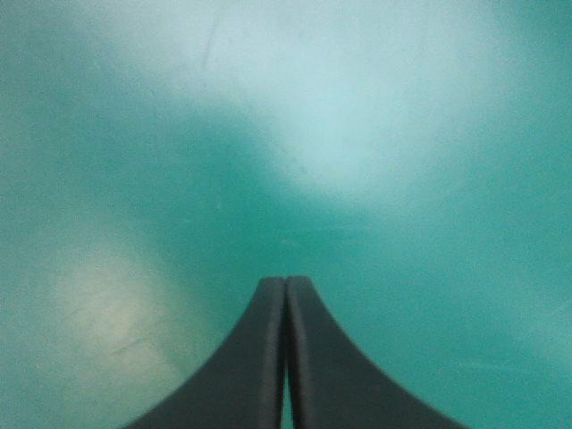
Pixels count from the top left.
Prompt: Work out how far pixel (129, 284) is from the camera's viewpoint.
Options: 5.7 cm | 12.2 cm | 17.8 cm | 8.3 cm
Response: 17.8 cm

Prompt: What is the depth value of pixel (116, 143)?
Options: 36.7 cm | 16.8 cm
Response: 16.8 cm

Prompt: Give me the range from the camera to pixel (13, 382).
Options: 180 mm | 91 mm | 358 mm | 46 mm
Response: 180 mm

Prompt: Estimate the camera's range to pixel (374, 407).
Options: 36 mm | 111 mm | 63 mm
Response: 63 mm

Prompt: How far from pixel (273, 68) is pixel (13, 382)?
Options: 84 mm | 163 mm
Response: 163 mm

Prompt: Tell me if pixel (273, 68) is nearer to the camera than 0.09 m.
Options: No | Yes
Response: No

